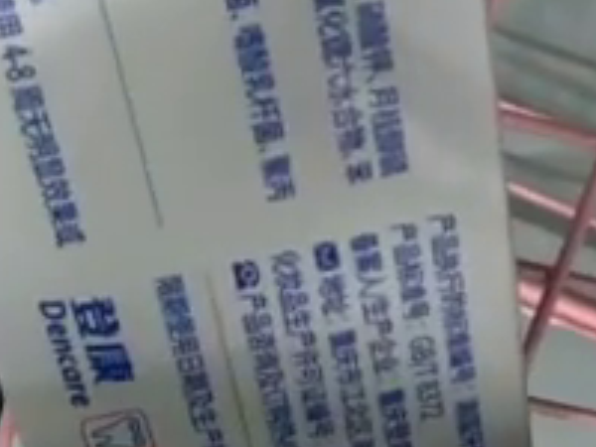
true distance the long white toothpaste box @ column 219, row 308 to pixel column 233, row 198 (m) ... 0.01
the long white toothpaste box @ column 219, row 308 z-depth (m) ... 0.08
distance camera to pixel column 499, row 311 (m) ... 0.08
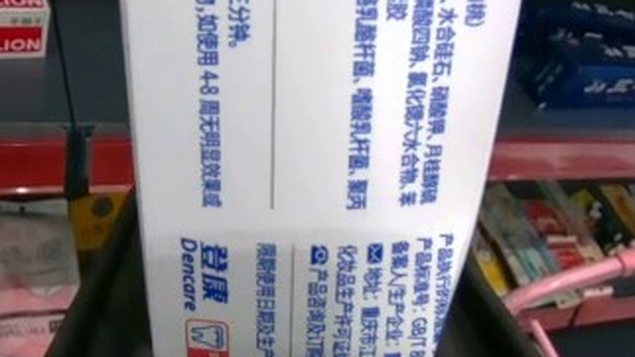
true distance pixel column 503, row 279 to pixel column 24, row 324 (m) ... 0.74
pixel column 60, row 154 z-depth (m) ... 0.40
distance camera to pixel column 121, row 144 (m) ... 0.42
